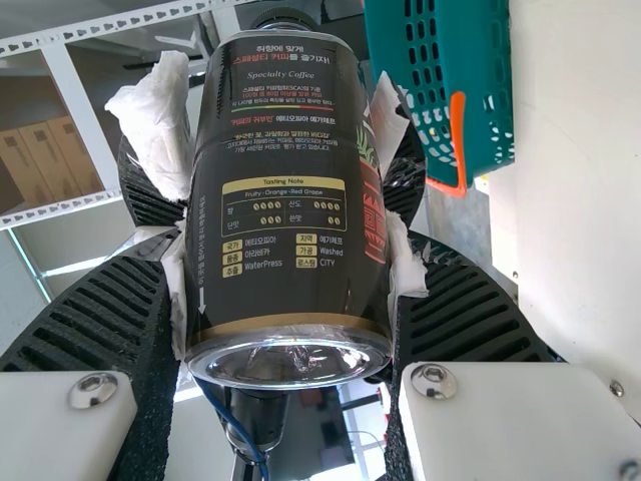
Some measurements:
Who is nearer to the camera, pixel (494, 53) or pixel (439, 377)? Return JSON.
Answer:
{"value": "pixel (439, 377)"}
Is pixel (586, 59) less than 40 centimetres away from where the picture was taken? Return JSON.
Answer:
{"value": true}
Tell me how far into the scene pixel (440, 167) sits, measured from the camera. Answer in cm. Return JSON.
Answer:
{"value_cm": 57.9}
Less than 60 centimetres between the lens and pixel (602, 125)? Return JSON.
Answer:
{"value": true}
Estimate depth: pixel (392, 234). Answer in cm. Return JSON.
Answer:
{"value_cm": 11.0}
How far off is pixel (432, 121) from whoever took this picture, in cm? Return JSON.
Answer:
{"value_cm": 58.6}
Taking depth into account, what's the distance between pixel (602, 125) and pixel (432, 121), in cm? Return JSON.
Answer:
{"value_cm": 30.2}
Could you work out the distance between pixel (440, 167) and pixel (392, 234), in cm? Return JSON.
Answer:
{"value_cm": 50.5}
